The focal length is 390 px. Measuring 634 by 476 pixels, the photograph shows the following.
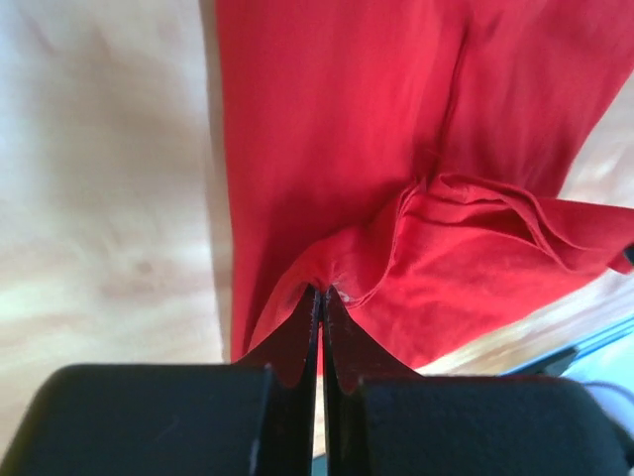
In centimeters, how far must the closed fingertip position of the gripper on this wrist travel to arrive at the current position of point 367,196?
5.6

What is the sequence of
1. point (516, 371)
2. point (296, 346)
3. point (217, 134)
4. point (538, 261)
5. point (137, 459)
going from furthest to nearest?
1. point (516, 371)
2. point (538, 261)
3. point (217, 134)
4. point (296, 346)
5. point (137, 459)

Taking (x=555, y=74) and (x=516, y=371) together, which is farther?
(x=516, y=371)

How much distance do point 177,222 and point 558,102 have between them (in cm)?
20.9

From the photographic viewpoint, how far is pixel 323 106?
0.485ft

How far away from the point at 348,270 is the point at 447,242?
0.07m

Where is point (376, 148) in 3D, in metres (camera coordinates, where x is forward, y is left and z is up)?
(0.170, -0.023, 0.041)

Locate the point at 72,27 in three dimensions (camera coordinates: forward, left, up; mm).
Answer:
(111, 73, 62)

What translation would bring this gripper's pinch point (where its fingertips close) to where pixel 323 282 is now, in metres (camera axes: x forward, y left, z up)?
(-0.004, -0.001, 0.005)

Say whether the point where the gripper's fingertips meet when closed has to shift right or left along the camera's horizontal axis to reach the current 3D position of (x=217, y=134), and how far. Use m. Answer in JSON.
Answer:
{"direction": "left", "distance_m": 0.040}

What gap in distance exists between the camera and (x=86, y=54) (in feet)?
0.38

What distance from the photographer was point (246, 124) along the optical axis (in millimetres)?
143

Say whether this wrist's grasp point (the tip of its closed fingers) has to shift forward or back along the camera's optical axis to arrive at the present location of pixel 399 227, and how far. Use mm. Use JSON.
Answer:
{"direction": "forward", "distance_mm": 43}

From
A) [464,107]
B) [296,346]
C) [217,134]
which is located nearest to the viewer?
[296,346]

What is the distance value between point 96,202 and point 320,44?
0.10m

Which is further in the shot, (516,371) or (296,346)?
(516,371)

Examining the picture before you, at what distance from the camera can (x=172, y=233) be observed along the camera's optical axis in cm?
16.5

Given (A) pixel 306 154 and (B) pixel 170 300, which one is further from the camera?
(B) pixel 170 300

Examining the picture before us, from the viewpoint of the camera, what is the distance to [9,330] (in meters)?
0.16

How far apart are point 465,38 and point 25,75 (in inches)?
6.39

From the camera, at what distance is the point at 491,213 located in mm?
193

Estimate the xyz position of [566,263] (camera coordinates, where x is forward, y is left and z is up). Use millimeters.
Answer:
(195, -123, -11)

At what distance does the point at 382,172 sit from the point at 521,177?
4.23 inches

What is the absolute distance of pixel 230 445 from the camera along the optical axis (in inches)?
1.16

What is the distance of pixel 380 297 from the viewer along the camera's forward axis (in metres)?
0.22

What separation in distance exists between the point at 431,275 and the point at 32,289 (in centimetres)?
18.8

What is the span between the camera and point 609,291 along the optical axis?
49.0 centimetres
